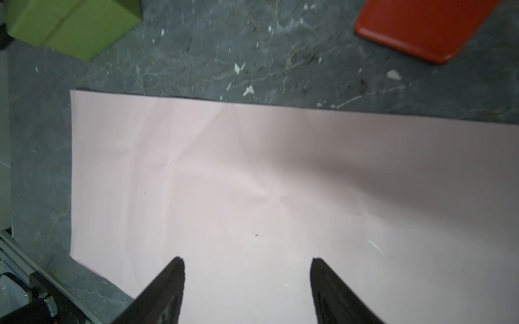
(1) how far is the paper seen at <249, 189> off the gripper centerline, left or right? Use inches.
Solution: 0.1 inches right
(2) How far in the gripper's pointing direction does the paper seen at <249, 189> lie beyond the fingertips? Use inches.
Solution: 3.4 inches
